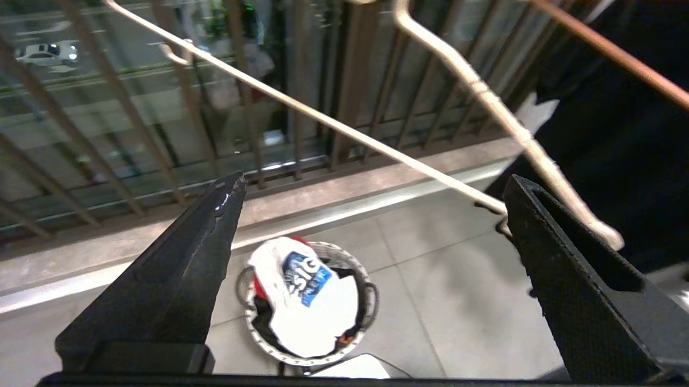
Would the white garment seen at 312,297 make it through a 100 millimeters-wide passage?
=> No.
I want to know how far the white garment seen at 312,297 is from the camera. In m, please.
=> 1.005 meters.
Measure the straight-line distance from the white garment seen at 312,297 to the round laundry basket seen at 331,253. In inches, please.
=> 8.4 inches.
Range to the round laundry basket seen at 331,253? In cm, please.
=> 118.8 centimeters.
